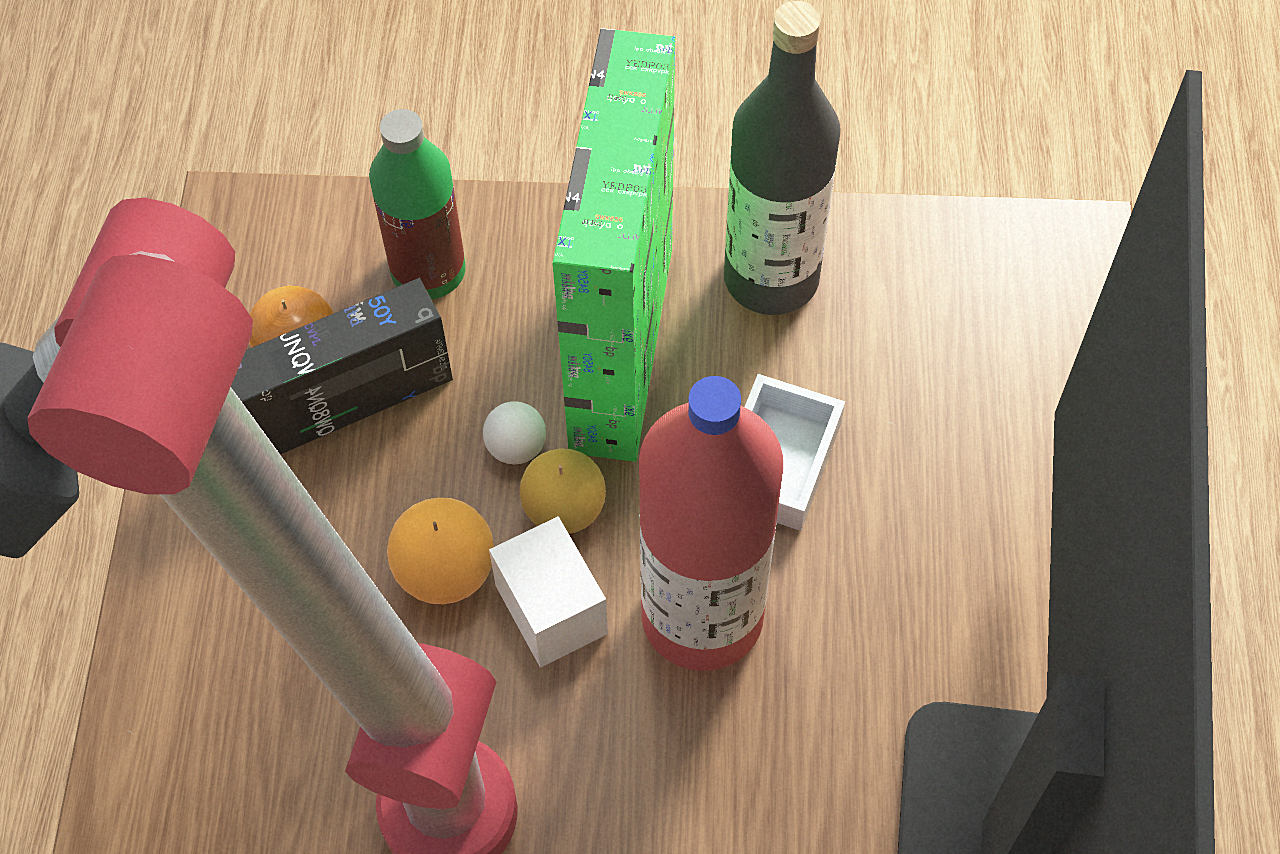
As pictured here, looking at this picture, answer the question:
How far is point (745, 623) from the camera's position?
4.173 feet

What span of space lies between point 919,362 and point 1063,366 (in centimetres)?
11.0

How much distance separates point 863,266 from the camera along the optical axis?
1.49 meters

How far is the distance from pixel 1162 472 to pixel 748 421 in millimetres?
259

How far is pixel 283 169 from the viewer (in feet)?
7.86

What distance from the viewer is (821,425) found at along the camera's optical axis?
1.41 meters

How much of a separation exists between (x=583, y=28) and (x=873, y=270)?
1129 millimetres

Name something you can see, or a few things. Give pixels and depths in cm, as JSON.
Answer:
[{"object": "bottle", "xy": [707, 526], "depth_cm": 111.9}]

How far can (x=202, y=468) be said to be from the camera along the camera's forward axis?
815 millimetres

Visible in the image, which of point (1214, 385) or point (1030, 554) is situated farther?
point (1214, 385)

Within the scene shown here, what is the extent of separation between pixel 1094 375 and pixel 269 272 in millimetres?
664

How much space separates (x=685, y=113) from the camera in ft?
7.99

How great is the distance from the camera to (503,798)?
1.24m

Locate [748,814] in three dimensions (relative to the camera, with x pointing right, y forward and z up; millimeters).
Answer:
(74, 1273, -263)

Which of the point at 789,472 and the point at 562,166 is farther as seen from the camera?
the point at 562,166

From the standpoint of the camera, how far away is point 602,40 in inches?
49.90

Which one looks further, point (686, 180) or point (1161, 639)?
point (686, 180)

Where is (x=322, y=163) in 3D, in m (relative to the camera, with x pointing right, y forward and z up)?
(-0.406, 2.399, 0.337)
